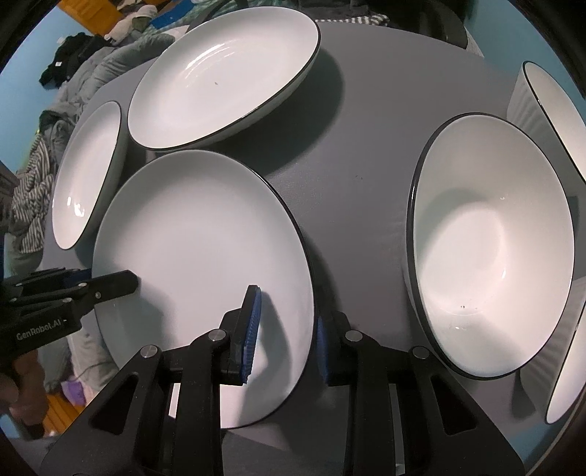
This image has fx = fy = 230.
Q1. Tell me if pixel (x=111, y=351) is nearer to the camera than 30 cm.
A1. yes

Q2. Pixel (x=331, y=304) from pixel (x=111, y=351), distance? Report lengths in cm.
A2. 17.1 cm

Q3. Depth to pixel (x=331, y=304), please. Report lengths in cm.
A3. 11.4 cm

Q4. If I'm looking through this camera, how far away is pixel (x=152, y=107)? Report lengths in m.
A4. 0.149 m

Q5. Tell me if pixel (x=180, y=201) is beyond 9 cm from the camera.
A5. yes

